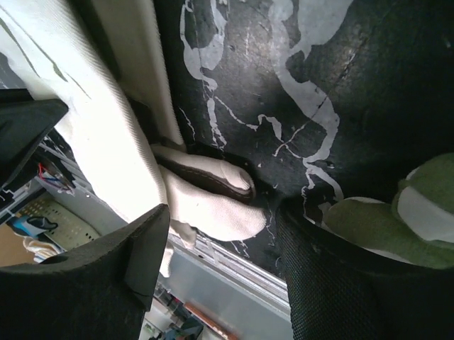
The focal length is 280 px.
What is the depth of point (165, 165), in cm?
16.4
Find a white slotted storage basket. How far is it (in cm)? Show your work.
Position in the image: (73, 233)
Edge pixels: (49, 237), (69, 211)
Apparent span = √((69 - 49)² + (237 - 211)²) = 33 px
Physical span ≈ 8.2 cm
Depth = focal length · physical span / apparent span = 280 · 8.2 / 33 = 69.6 cm
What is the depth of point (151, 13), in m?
0.099
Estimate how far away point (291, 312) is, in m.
0.116
